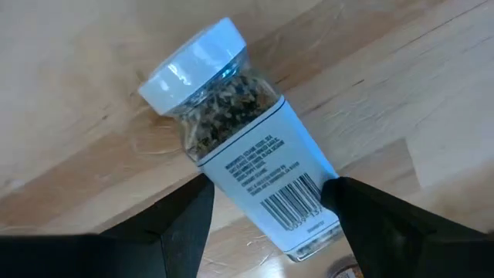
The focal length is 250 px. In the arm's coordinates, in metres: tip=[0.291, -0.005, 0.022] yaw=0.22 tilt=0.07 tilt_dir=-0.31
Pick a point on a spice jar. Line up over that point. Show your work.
Spice jar: at (240, 147)
Spot straight below the gripper: (275, 182)
Offset right in the image ≈ -0.016 m
Offset up in the image ≈ 0.022 m
Image right, in the arm's axes = (cos(yaw), sin(yaw)) = (cos(0.22), sin(0.22)) = (0.976, 0.218)
Image up, in the arm's axes = (-sin(yaw), cos(yaw)) = (-0.218, 0.976)
Move = offset right × image right + offset up × image up = -0.016 × (0.976, 0.218) + 0.022 × (-0.218, 0.976) = (-0.020, 0.018) m
Target = tip + move = (0.291, -0.005) + (-0.020, 0.018) = (0.271, 0.013) m
Distance to move = √((-0.020)² + 0.018²) = 0.027 m
Lined up before the move (within 0.02 m)? 0.027 ≥ 0.02, so no
